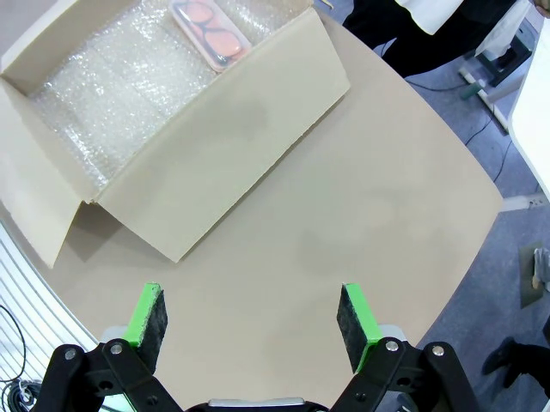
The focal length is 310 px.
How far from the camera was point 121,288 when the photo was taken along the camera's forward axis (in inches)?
14.01

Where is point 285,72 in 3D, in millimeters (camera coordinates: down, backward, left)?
(-163, -337, -12)

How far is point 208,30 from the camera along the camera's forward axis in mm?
372

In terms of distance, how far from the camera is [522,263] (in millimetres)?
1341

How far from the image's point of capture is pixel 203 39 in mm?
369

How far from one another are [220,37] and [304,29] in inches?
4.79

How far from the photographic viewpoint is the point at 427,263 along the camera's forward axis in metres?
0.412

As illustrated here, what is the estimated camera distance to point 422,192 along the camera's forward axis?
423 millimetres

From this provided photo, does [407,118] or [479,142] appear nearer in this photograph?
[407,118]

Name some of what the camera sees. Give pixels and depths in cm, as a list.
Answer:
- pink case [209,25]: 37.4 cm

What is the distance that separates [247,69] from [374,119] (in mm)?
211

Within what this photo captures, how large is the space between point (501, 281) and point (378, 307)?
1.432 m

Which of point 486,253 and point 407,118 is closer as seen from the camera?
point 407,118

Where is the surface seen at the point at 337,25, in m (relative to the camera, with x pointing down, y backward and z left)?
(-0.308, -0.437, -0.102)

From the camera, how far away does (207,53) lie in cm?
36.9

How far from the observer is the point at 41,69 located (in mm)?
317

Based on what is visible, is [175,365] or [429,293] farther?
[429,293]

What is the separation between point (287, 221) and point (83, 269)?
28.1 cm
